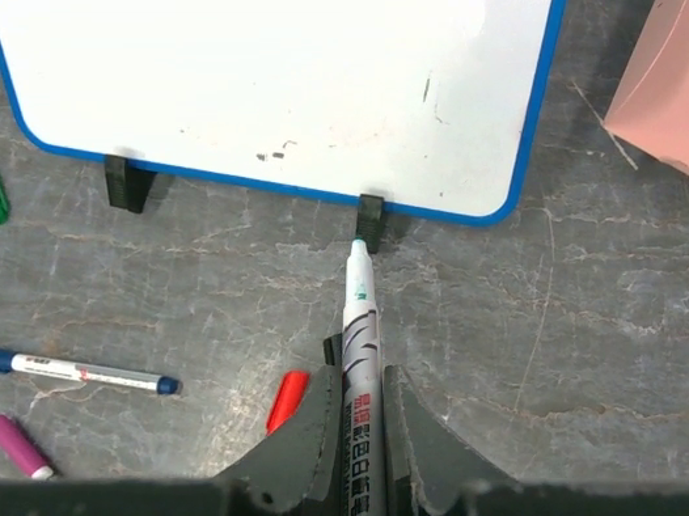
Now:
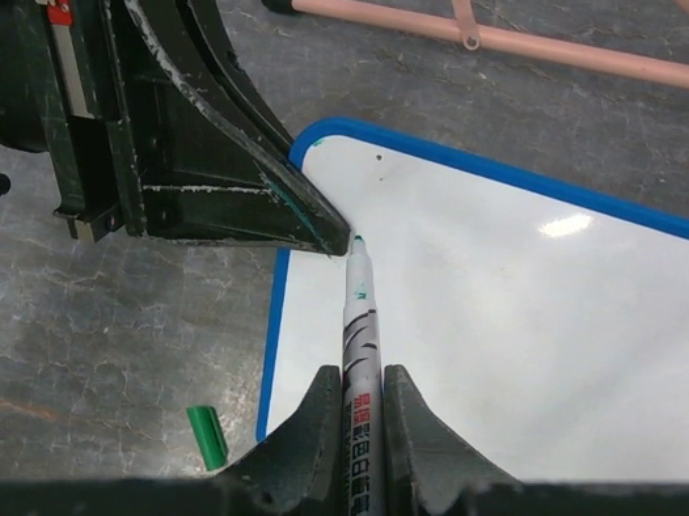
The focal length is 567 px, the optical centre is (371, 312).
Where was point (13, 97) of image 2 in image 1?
out of view
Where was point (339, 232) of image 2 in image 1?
moved
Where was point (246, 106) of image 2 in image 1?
out of view
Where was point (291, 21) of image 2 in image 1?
out of view
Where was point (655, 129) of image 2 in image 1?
out of view
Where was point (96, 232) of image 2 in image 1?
out of view
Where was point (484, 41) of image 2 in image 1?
out of view
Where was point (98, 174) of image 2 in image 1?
out of view
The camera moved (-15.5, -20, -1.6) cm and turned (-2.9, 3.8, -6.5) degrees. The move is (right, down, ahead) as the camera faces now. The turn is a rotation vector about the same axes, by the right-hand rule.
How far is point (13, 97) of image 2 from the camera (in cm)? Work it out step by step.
In image 1: out of view, so can't triangulate
Depth ≈ 19.7 cm
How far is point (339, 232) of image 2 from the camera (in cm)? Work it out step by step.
In image 1: it moved, so can't triangulate
Depth ≈ 22.3 cm
